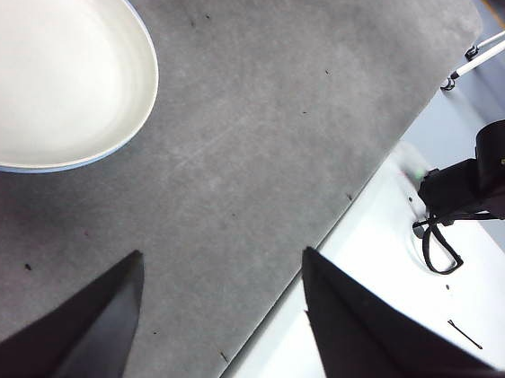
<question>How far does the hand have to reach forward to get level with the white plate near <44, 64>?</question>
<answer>The along-axis distance from the fingertips to the white plate near <44, 64> works out to 22.3 centimetres.</answer>
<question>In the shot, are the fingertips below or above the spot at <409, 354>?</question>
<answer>The fingertips appear above the spot at <409, 354> in the shot.</answer>
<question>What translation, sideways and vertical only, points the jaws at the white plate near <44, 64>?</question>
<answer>The horizontal and vertical correction to target the white plate near <44, 64> is 14.2 centimetres to the left and 3.1 centimetres up.</answer>
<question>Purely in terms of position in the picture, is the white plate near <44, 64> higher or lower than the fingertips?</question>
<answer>The white plate near <44, 64> is higher in the picture.</answer>
